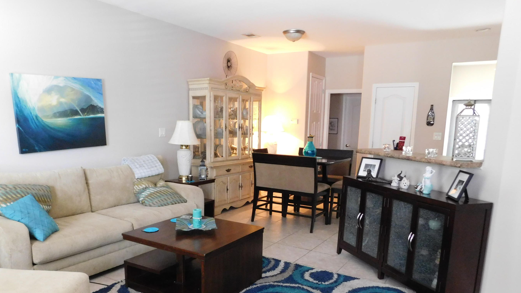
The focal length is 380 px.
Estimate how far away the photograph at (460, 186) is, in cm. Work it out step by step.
Edge pixels: (462, 170), (457, 201)
Physical size ≈ 24.1 cm
Size in the image = sqrt((462 - 457)^2 + (201 - 170)^2) = 31 px
Distance from the camera = focal length * physical size / size in the image = 380 * 24.1 / 31 = 295.4 cm
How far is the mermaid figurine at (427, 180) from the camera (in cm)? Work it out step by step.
Edge pixels: (429, 166), (426, 194)
Physical size ≈ 23.6 cm
Size in the image = sqrt((429 - 426)^2 + (194 - 166)^2) = 28 px
Distance from the camera = focal length * physical size / size in the image = 380 * 23.6 / 28 = 320.3 cm
